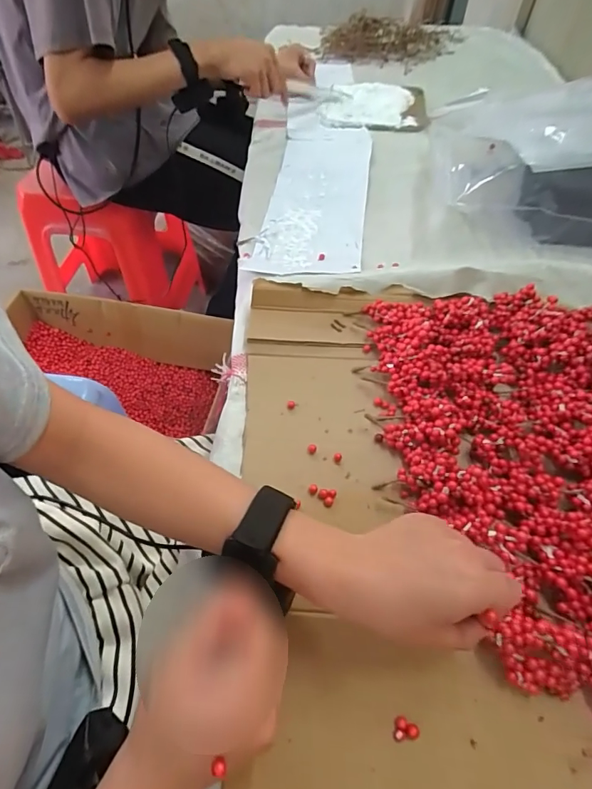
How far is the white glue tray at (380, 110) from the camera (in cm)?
85.7
